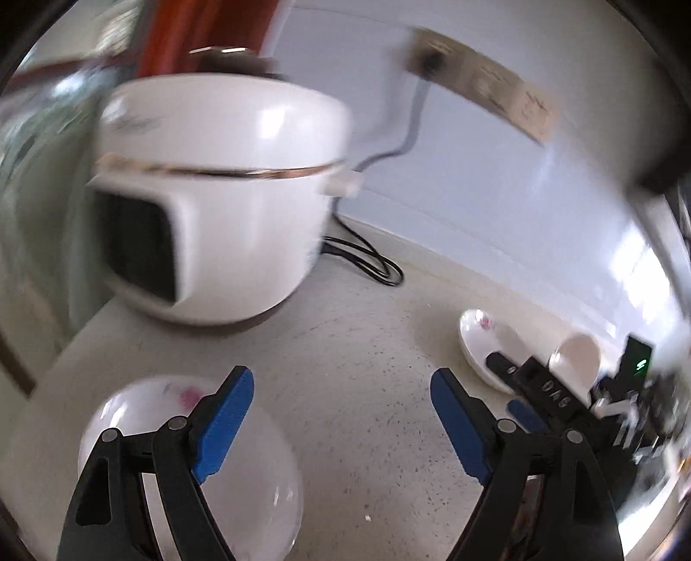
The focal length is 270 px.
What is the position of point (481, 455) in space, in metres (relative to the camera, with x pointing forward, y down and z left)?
(0.062, 0.048, -0.042)

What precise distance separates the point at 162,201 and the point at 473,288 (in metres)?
0.487

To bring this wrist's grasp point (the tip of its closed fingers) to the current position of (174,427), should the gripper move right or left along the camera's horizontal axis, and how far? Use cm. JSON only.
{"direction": "left", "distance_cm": 5.4}

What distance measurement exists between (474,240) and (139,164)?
47.1 cm

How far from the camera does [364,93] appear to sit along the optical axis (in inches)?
12.60

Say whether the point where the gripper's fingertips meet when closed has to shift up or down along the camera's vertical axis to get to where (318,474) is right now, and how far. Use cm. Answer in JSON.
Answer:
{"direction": "down", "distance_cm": 9.9}

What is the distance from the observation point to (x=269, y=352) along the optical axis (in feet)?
0.785

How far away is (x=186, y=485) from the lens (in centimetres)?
4.5

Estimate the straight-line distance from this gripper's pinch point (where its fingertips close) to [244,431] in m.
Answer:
0.086

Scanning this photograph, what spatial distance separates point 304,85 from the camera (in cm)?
32.4

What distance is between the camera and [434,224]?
16.52 inches

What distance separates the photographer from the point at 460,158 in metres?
0.350

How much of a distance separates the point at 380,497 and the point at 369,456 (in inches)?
1.48

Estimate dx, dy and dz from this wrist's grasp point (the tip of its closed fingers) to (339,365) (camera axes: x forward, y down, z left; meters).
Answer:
(0.124, 0.033, 0.001)

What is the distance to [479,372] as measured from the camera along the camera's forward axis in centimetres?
29.2

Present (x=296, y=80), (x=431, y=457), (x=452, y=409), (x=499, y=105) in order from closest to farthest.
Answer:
1. (x=452, y=409)
2. (x=431, y=457)
3. (x=499, y=105)
4. (x=296, y=80)

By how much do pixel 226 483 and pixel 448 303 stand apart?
383 mm

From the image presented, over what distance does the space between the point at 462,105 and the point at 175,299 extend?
0.443 meters

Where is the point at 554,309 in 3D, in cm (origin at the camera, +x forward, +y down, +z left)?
(45.6, 3.0, -47.7)

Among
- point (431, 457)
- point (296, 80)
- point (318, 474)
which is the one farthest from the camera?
point (296, 80)

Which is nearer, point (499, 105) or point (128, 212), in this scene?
point (128, 212)

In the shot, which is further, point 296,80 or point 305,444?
point 296,80

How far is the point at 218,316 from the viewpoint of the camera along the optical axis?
0.189 m

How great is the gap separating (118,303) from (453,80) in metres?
0.522

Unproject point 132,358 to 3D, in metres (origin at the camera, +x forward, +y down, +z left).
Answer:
(0.177, 0.055, 0.184)

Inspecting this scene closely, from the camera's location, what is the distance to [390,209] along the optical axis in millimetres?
420

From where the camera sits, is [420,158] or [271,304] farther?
[420,158]
